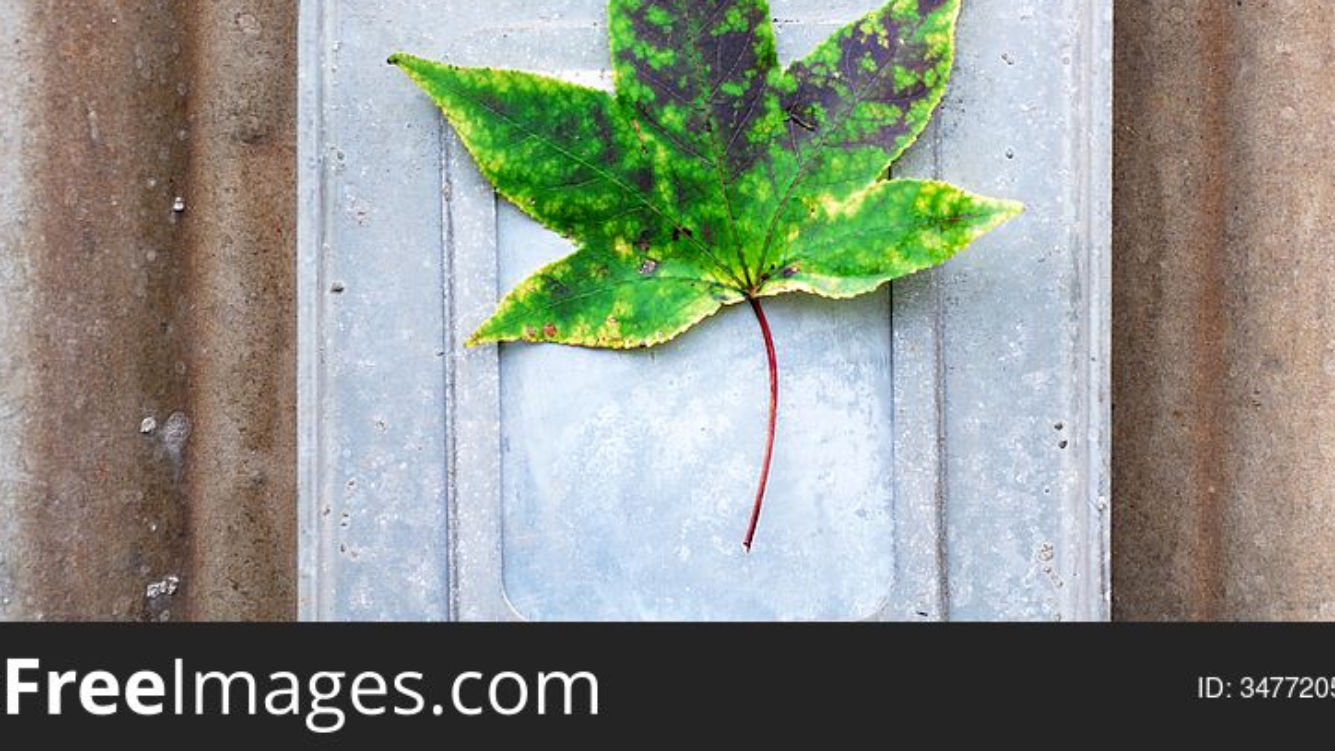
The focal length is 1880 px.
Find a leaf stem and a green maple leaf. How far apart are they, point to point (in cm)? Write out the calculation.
Leaf stem: at (769, 417), depth ~ 36.9 cm
Green maple leaf: at (718, 150), depth ~ 35.7 cm
Gap across the image ~ 5.4 cm
Depth gap = 36.9 - 35.7 = 1.2 cm
Distance = sqrt(gap across the image**2 + depth gap**2) = sqrt(5.4**2 + 1.2**2) = 5.5 cm
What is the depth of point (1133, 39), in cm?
40.9
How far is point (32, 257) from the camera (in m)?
0.394
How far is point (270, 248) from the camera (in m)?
0.412
